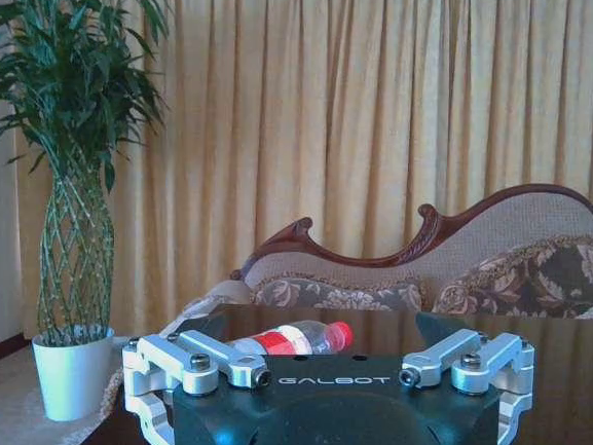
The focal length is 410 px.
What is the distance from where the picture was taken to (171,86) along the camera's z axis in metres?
2.386

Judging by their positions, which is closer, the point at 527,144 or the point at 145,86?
the point at 145,86

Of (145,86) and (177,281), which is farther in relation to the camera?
(177,281)

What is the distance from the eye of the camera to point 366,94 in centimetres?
232.9

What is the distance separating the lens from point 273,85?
237.0cm

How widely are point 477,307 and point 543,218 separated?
56.1 cm

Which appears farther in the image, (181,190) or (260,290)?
(181,190)

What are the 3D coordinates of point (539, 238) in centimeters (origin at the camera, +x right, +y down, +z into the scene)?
(104.2, 7.1, 171.5)

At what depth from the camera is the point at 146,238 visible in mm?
2428

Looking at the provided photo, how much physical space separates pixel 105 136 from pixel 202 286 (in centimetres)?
106.6

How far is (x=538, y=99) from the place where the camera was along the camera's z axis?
230.3 centimetres

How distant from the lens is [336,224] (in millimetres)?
2419

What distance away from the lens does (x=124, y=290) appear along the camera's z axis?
247.0cm

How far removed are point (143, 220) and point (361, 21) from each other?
1724mm

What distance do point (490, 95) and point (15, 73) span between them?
2.342 m

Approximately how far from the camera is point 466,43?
230.1 centimetres

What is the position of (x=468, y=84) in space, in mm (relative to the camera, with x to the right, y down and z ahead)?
(989, -794, 2315)

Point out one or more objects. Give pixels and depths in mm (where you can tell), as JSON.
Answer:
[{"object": "white pot", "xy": [71, 370], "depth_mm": 1726}, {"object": "clear plastic bottle", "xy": [294, 339]}]
